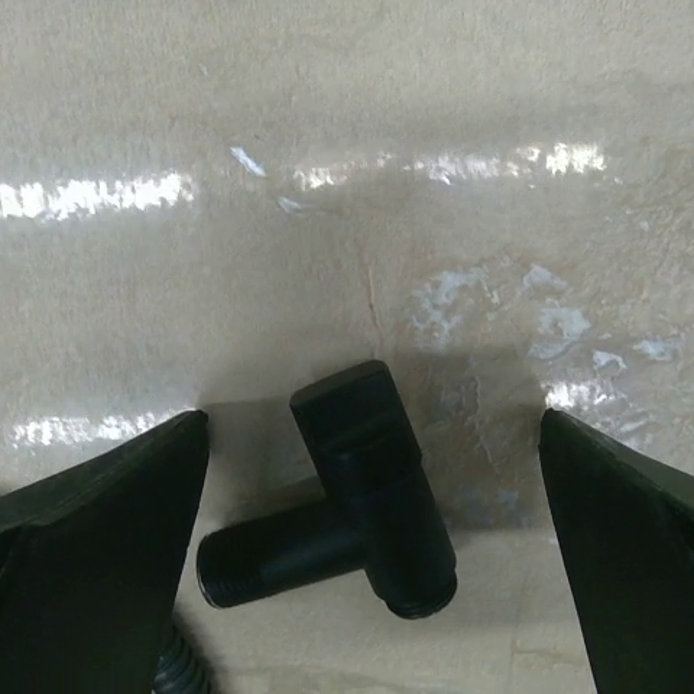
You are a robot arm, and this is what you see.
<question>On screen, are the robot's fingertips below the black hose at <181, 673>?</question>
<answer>no</answer>
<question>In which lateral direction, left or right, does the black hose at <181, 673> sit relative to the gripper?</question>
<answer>left</answer>
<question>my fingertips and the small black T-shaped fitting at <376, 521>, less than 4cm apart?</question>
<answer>yes</answer>
